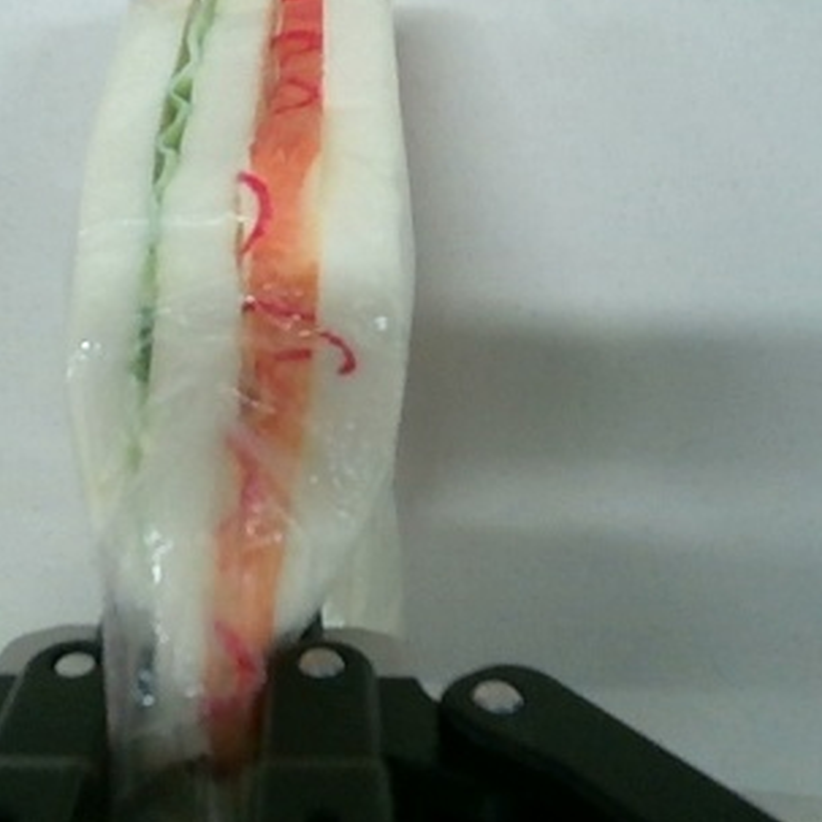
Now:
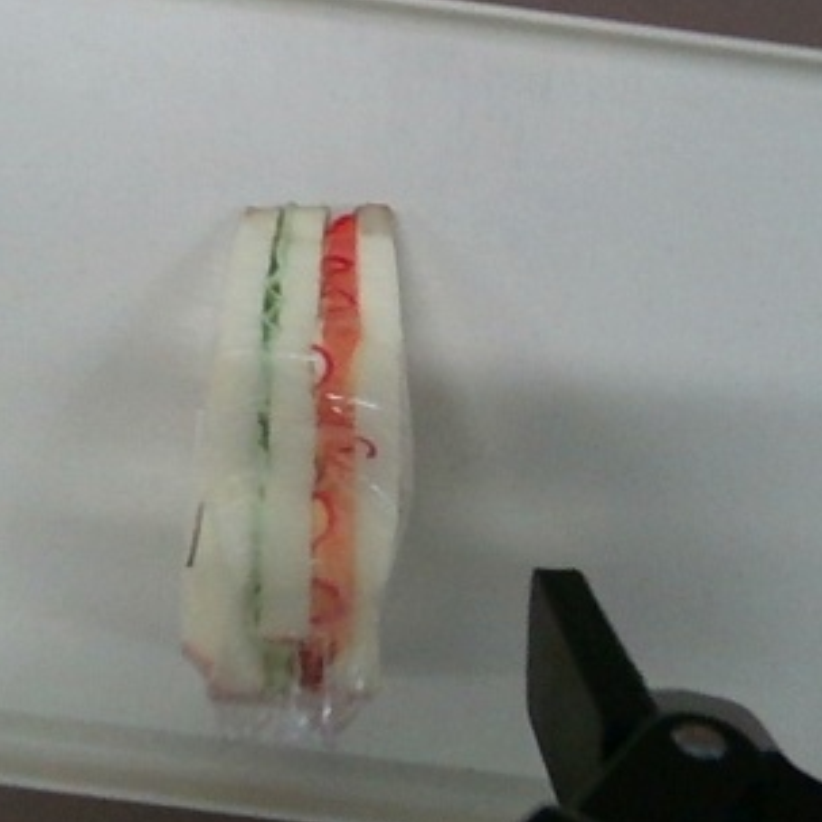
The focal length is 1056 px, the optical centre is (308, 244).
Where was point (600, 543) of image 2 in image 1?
[713, 442]
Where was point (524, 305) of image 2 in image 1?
[582, 103]
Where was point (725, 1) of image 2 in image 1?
out of view
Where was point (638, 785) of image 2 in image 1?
on the gripper
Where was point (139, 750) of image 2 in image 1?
hidden
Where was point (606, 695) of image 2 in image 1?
on the gripper
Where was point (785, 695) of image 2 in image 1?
out of view
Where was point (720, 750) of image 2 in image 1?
on the gripper
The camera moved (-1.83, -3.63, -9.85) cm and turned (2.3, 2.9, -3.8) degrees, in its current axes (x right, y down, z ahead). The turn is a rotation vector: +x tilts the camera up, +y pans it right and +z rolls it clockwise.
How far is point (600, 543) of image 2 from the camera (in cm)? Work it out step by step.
Match in image 1: (713, 442)
Lens distortion: small
Without the rotation = (713, 442) rotated by (-2.3, -2.9, 3.8) degrees = (641, 507)
Parallax in x = 641 − 600 = 41 px
Pixels from centre = 641 − 308 = 333 px
Depth = (focal length × move right − pixels from centre × move ahead) / parallax = (1056 × (-1.83) − 333 × (-9.85)) / 41 = (-1932.48 − (-3280.05)) / 41 = 1347.57 / 41 = 32.9 cm
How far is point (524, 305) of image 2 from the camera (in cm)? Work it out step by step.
Match in image 1: (582, 103)
Lens distortion: small
Without the rotation = (582, 103) rotated by (-2.3, -2.9, 3.8) degrees = (532, 164)
Parallax in y = 164 − 305 = -141 px
Pixels from centre = 164 − 244 = -80 px
Depth = (focal length × move down − pixels from centre × move ahead) / parallax = (1056 × (-3.63) − (-80) × (-9.85)) / (-141) = (-3833.28 − 788) / (-141) = -4621.28 / (-141) = 32.8 cm
